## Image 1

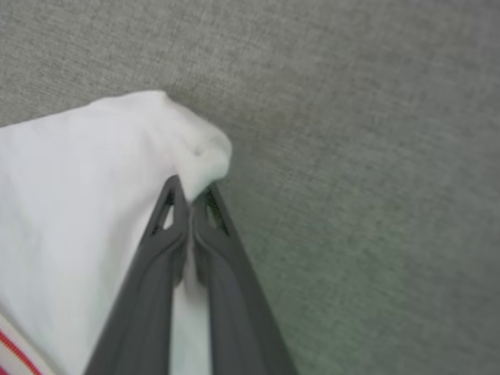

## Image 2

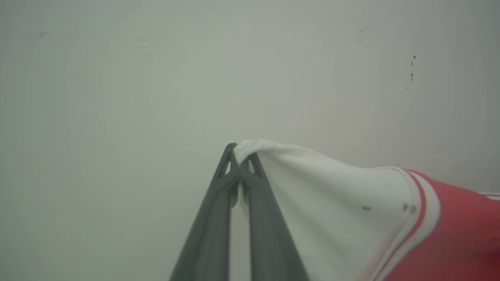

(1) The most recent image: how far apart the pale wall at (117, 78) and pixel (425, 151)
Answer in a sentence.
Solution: It comes to 52.0 cm.
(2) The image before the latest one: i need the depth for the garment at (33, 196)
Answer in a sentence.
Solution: The depth is 10.3 cm.
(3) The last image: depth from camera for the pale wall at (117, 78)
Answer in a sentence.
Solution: That's 33.1 cm.
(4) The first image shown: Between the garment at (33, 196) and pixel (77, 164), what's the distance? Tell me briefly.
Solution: 2.0 cm or so.
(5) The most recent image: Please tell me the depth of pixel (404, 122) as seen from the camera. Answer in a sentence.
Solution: It's about 28.0 cm away.
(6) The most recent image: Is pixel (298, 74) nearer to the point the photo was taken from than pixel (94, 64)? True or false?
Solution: True
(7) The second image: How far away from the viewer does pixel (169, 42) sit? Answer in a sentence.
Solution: Its depth is about 32.8 cm.
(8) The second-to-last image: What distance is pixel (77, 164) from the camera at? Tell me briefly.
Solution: Close to 10.2 cm.
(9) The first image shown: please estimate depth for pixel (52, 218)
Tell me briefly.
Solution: 10.4 cm from the camera.
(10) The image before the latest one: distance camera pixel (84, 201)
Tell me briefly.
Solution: Estimated at 10.2 cm.
